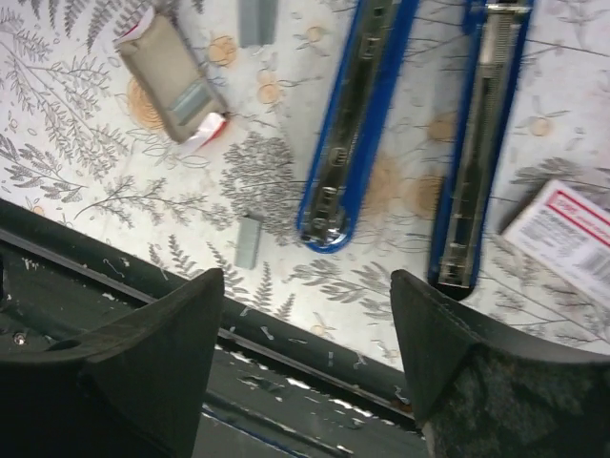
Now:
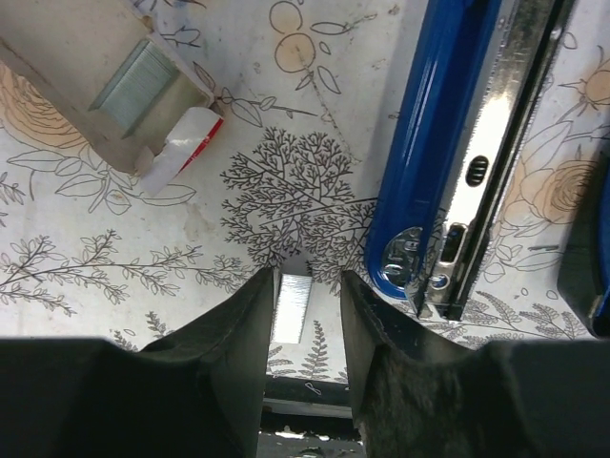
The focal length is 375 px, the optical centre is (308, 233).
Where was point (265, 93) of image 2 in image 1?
[251, 112]
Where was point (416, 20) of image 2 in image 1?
[330, 83]
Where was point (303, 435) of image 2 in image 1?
[249, 360]
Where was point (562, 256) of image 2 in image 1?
[430, 244]
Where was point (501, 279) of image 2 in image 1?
[388, 255]
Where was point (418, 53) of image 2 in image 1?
[329, 100]
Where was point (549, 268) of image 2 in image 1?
[422, 253]
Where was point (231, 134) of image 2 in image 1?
[231, 132]
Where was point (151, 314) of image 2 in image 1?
[171, 236]
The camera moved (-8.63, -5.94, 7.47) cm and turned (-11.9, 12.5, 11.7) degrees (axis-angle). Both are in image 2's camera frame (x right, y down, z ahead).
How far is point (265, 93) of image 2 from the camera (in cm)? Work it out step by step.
Same point in image 1: (251, 112)
Lens distortion: small
Corrected for the turn = (251, 112) rotated by (11.9, -12.5, -11.7) degrees = (116, 32)
Parallax in x = 116 - 265 = -149 px
Pixels from centre = 116 - 308 = -192 px
Depth = (focal length · move right - pixels from centre · move ahead) / parallax = (375 · (-8.63) - (-192) · 7.47) / (-149) = (-3236.25 - (-1434.24)) / (-149) = -1802.01 / (-149) = 12.1 cm
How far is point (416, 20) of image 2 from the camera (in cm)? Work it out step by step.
Same point in image 1: (330, 83)
Lens distortion: small
Corrected for the turn = (330, 83) rotated by (11.9, -12.5, -11.7) degrees = (201, -14)
Parallax in x = 201 - 416 = -215 px
Pixels from centre = 201 - 308 = -107 px
Depth = (focal length · move right - pixels from centre · move ahead) / parallax = (375 · (-8.63) - (-107) · 7.47) / (-215) = (-3236.25 - (-799.29)) / (-215) = -2436.96 / (-215) = 11.3 cm
